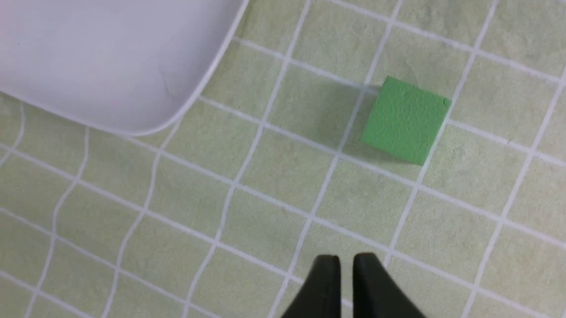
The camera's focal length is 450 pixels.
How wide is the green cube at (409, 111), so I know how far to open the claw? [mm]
34 mm
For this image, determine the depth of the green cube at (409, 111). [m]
0.219 m
